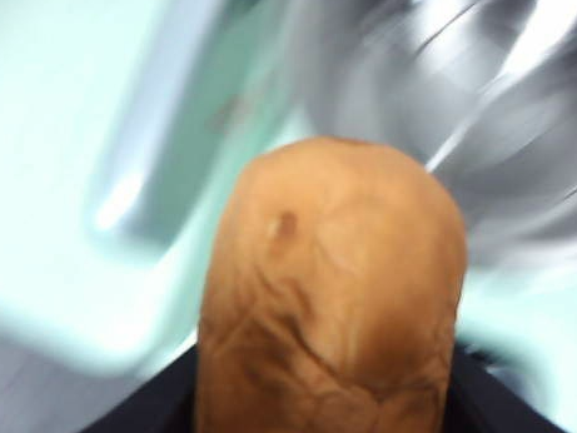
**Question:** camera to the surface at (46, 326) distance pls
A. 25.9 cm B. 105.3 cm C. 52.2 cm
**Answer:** A.

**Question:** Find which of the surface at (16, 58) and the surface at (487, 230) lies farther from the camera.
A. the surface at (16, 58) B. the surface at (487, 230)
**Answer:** A.

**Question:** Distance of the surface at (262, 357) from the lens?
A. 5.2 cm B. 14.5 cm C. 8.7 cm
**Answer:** C.

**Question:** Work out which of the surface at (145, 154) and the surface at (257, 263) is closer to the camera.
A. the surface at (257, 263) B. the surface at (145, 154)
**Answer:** A.

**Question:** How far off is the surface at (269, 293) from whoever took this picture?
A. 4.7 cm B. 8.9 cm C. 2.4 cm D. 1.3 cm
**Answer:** B.

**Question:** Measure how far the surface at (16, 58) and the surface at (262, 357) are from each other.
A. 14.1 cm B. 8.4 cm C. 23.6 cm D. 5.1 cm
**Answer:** C.

